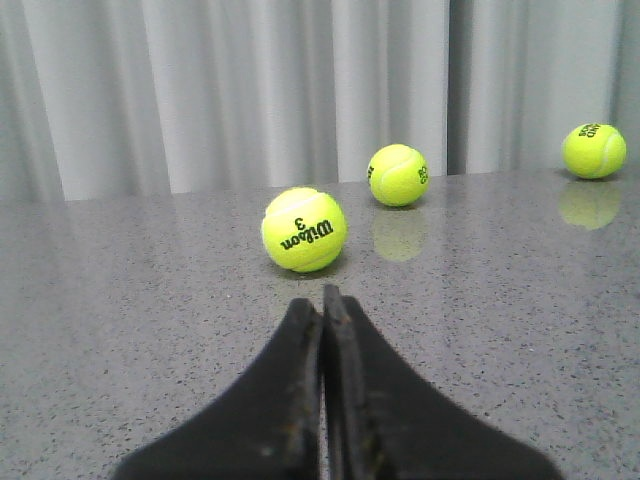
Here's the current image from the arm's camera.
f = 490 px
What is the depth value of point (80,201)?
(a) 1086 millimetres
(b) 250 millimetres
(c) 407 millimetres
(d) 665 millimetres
(d)
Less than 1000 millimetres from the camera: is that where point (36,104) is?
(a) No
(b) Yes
(b)
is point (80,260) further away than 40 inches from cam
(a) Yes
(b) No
(b)
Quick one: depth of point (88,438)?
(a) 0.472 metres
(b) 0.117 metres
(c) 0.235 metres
(c)
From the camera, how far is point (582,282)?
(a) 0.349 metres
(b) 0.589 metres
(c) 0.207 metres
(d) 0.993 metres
(a)
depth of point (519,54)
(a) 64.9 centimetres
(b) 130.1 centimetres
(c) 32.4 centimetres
(a)
